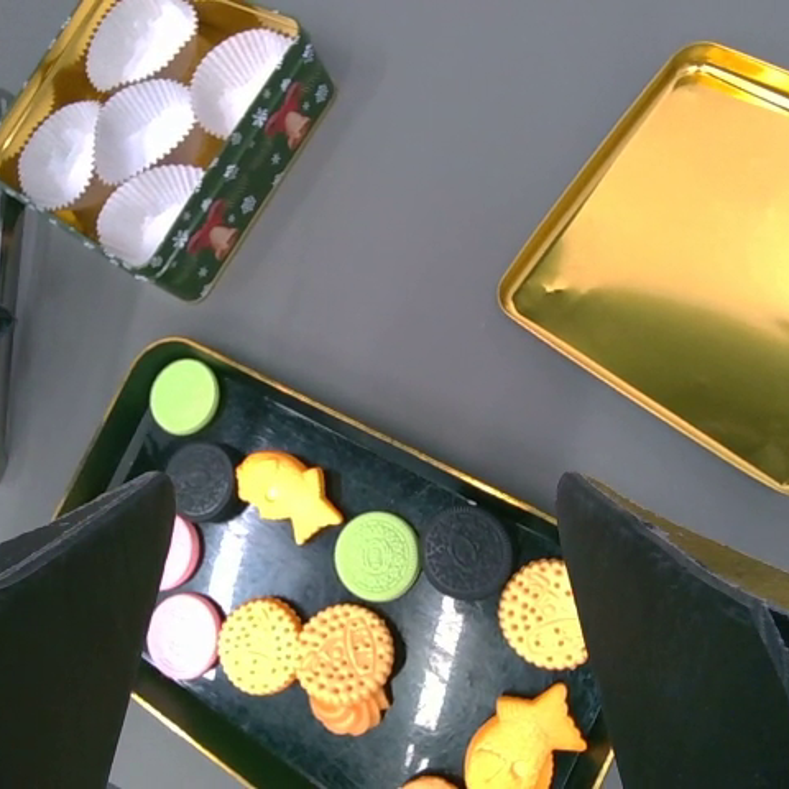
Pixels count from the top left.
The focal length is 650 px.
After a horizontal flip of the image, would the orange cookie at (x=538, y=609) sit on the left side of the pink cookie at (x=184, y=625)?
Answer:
yes
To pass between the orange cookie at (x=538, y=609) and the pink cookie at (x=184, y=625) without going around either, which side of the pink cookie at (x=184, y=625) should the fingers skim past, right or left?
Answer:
right
